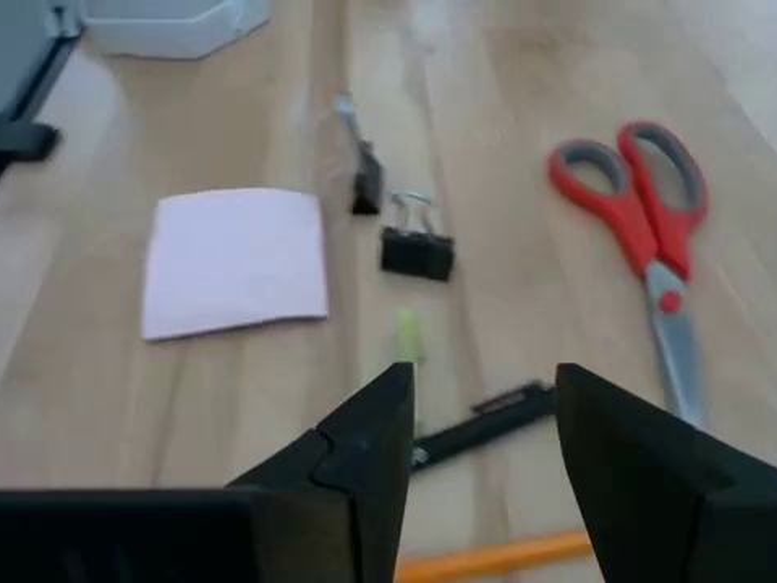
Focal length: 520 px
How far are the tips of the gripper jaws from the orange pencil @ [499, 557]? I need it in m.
0.083 metres

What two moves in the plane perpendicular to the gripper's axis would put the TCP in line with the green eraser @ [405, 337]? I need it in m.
left by 0.022 metres and down by 0.034 metres

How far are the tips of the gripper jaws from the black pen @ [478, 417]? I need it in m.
0.084 metres

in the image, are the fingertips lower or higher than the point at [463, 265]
lower

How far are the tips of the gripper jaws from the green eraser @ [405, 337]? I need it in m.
0.103 metres

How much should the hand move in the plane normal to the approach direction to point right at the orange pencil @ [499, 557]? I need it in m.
right by 0.010 metres and down by 0.078 metres

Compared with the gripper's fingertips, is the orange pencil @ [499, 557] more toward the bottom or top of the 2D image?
bottom

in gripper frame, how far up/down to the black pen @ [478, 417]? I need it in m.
down by 0.052 metres

